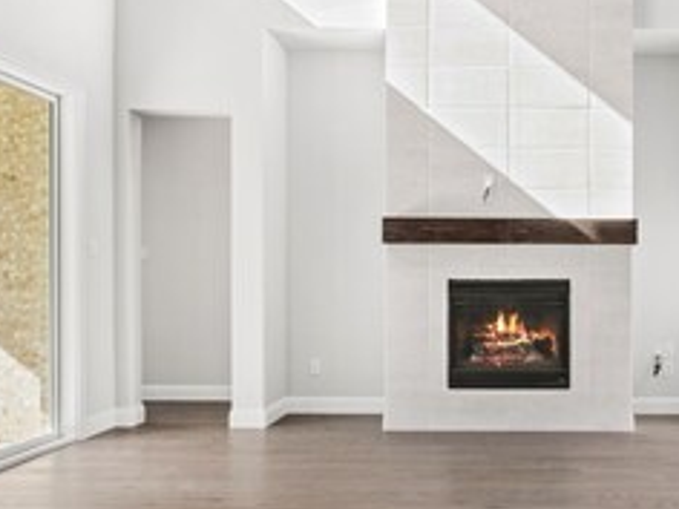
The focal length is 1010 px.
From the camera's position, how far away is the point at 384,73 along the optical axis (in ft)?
24.8

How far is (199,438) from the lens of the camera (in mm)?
6613

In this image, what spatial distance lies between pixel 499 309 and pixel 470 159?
1020mm

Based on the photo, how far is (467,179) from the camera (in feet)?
22.0

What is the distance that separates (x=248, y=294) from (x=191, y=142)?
5.61 feet

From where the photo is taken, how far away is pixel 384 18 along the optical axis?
6954 mm

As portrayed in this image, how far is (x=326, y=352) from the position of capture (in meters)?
7.69

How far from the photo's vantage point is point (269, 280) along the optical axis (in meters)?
7.19

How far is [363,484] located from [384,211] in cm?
280

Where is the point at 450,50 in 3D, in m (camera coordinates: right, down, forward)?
(0.74, -1.35, 6.73)

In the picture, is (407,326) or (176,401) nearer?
(407,326)

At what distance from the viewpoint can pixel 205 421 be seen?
7.35 metres

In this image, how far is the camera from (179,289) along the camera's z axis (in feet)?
27.2

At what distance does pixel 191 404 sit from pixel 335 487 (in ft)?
11.3

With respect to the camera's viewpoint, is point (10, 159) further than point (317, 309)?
No

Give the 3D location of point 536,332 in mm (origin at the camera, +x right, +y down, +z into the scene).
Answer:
(1321, 523, 6703)

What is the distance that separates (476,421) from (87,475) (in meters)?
2.45

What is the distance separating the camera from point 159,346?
835cm

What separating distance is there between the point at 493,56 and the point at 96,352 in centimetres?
321

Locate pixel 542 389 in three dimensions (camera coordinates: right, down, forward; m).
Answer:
(1.35, 0.91, 6.64)
